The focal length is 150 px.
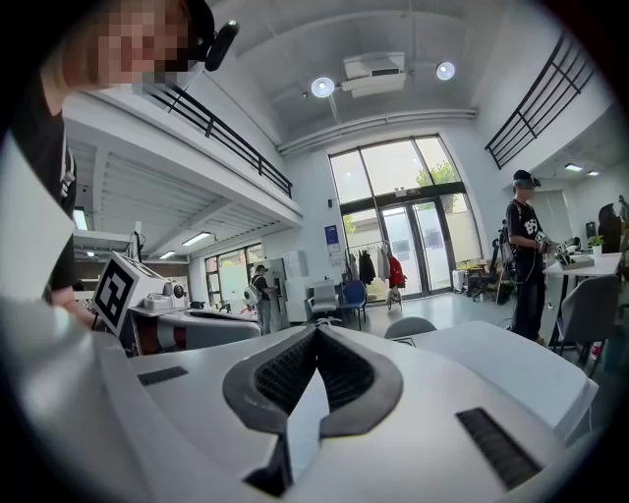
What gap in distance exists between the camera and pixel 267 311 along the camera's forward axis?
328.6 centimetres

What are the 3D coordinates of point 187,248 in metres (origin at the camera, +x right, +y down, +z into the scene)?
(-4.890, -0.137, 4.518)

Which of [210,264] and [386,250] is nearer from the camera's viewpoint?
[386,250]

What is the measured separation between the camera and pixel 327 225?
3744 mm

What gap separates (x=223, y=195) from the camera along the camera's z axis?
1884mm

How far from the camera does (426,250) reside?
10.747ft

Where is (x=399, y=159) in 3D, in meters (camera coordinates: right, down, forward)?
(2.380, -2.671, 3.561)

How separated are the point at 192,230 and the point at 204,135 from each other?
2507 millimetres

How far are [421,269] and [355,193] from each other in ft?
8.747

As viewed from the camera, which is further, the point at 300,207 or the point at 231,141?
the point at 300,207

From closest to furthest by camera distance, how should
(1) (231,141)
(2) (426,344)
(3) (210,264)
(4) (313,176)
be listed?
1. (2) (426,344)
2. (1) (231,141)
3. (4) (313,176)
4. (3) (210,264)

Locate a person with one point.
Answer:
(525,251)

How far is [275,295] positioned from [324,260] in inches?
59.59

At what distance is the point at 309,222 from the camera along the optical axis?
390.1cm

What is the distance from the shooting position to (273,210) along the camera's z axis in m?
2.803

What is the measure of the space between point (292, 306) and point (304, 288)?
55.0cm

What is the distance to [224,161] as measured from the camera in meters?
1.598

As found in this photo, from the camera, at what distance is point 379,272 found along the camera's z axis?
3.055 metres
